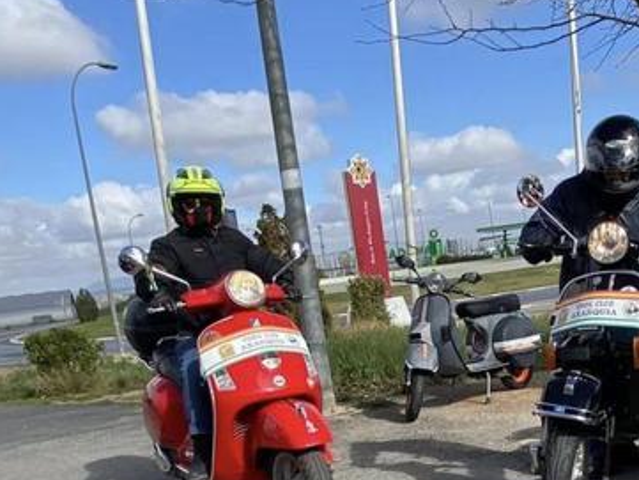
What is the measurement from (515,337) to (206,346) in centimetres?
407

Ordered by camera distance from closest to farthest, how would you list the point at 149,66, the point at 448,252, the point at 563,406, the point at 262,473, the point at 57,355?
the point at 563,406 < the point at 262,473 < the point at 57,355 < the point at 149,66 < the point at 448,252

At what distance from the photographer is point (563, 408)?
3483mm

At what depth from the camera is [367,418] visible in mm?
7058

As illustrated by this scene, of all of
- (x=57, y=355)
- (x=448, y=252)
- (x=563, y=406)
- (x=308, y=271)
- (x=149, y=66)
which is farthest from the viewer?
(x=448, y=252)

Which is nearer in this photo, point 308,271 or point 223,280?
point 223,280

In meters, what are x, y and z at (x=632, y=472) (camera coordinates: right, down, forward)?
(1.69, 1.25, 4.46)

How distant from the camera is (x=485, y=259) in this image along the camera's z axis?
62959 mm

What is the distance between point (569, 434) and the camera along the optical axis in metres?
3.46

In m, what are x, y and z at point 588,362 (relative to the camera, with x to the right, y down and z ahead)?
(1.20, 0.54, 3.73)

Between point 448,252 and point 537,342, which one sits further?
point 448,252

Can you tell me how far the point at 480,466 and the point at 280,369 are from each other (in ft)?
5.43

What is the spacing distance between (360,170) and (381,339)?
29.8 feet

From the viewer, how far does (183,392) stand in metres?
4.30

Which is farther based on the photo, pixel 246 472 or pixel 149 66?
pixel 149 66

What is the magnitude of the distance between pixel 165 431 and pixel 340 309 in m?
20.1

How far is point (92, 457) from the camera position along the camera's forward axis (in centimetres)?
678

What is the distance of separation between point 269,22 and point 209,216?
2.96m

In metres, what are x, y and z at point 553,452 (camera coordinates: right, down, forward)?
(0.96, 0.88, 3.44)

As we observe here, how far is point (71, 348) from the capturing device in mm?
12847

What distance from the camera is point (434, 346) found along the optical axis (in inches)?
283

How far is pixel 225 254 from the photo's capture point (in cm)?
486

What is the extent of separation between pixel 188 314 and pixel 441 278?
12.4 ft
